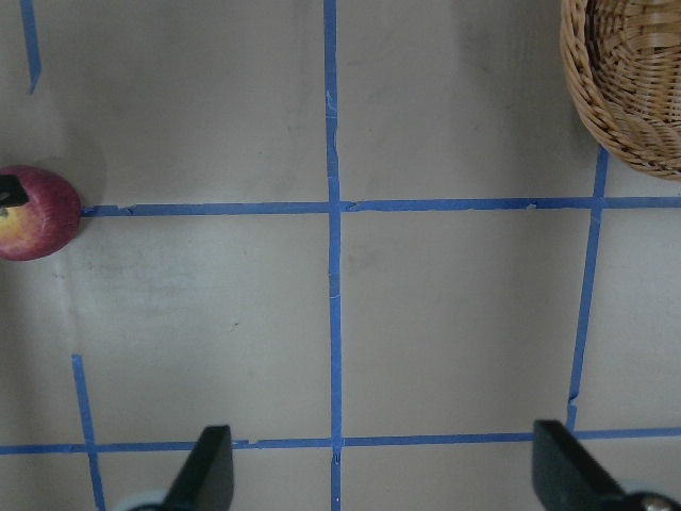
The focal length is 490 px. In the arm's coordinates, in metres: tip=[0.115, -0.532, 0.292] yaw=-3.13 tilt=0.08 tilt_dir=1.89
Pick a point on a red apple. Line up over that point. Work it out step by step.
Red apple: pixel (36, 228)
Going straight down, the gripper lands at: (348, 258)
Offset right in the image ≈ -0.238 m
Offset up in the image ≈ 0.043 m
Image right, in the arm's axes = (cos(yaw), sin(yaw)) = (cos(-3.13), sin(-3.13)) = (-1.000, -0.012)
Image up, in the arm's axes = (-sin(yaw), cos(yaw)) = (0.012, -1.000)
Move = offset right × image right + offset up × image up = -0.238 × (-1.000, -0.012) + 0.043 × (0.012, -1.000) = (0.239, -0.040) m
New position = tip + move = (0.115, -0.532) + (0.239, -0.040) = (0.354, -0.572) m
Length of the move = √(0.239² + (-0.040)²) = 0.242 m
Lined up before the move (within 0.02 m)? 0.242 ≥ 0.02, so no
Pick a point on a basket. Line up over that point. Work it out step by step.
Basket: pixel (620, 45)
Going straight down, the gripper lands at: (348, 258)
Offset right in the image ≈ 0.222 m
Offset up in the image ≈ 0.175 m
Image right, in the arm's axes = (cos(yaw), sin(yaw)) = (cos(-3.13), sin(-3.13)) = (-1.000, -0.012)
Image up, in the arm's axes = (-sin(yaw), cos(yaw)) = (0.012, -1.000)
Move = offset right × image right + offset up × image up = 0.222 × (-1.000, -0.012) + 0.175 × (0.012, -1.000) = (-0.220, -0.178) m
New position = tip + move = (0.115, -0.532) + (-0.220, -0.178) = (-0.105, -0.710) m
Length of the move = √((-0.220)² + (-0.178)²) = 0.283 m
Lined up before the move (within 0.02 m)? 0.283 ≥ 0.02, so no
